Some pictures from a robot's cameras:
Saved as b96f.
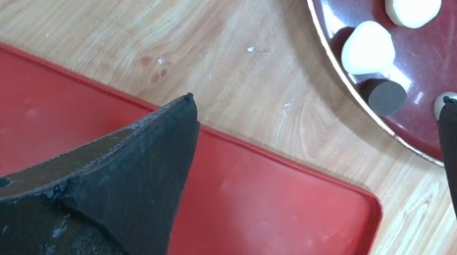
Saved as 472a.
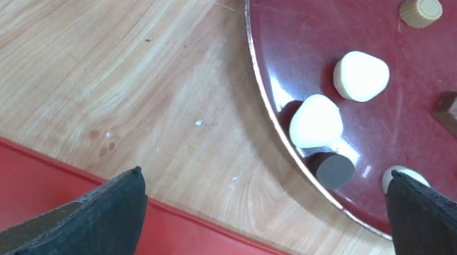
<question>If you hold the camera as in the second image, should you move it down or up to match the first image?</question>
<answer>Down</answer>
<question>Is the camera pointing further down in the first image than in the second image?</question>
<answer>Yes</answer>
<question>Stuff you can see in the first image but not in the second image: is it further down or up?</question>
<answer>Down</answer>
